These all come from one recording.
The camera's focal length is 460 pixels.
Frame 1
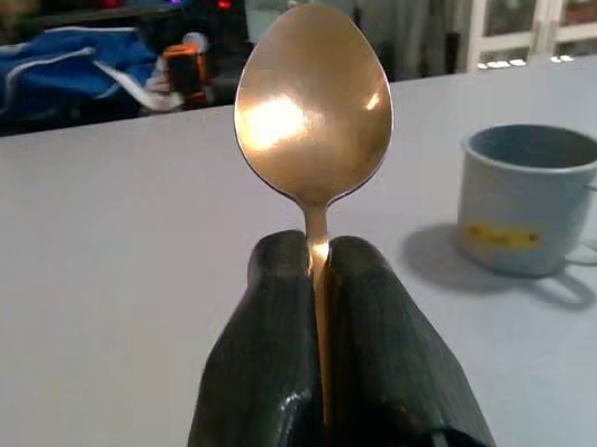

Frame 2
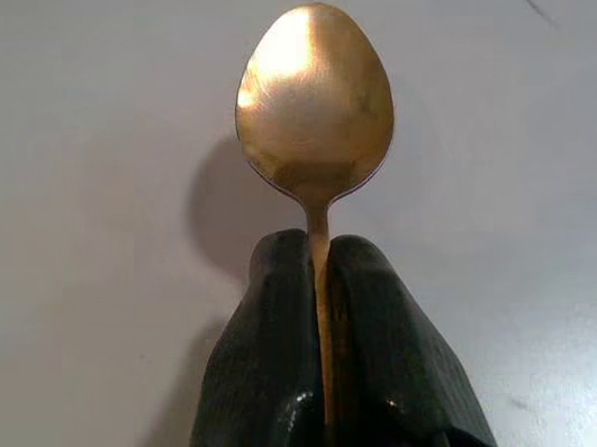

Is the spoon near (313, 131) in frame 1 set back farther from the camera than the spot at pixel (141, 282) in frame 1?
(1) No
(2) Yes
(1)
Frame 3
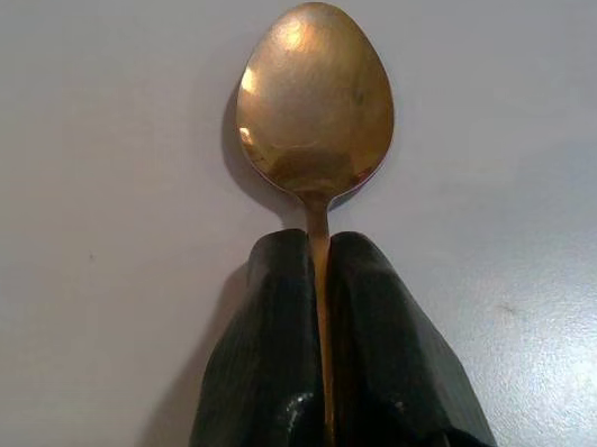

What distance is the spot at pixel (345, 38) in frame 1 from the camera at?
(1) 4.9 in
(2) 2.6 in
(1)
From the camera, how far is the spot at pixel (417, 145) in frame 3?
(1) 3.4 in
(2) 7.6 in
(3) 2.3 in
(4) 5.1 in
(4)
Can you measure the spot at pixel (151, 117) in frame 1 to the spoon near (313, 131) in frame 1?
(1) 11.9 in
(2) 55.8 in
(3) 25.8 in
(3)
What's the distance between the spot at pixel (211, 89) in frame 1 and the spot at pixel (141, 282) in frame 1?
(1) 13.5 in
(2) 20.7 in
(2)
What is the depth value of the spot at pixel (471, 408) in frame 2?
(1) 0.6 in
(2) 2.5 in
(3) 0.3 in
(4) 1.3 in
(2)
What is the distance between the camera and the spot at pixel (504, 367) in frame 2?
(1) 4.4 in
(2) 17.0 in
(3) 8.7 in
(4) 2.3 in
(1)
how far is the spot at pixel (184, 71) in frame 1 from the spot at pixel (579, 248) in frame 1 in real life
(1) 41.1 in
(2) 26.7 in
(2)
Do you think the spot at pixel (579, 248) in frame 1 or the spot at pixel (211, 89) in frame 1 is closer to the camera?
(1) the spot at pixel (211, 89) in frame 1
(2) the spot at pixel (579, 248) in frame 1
(2)
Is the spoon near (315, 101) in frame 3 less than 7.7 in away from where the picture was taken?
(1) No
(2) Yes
(2)
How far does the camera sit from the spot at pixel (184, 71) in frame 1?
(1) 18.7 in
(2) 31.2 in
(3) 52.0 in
(2)
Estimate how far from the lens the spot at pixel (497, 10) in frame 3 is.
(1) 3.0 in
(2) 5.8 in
(2)
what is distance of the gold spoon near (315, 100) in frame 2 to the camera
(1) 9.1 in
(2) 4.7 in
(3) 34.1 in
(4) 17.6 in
(2)
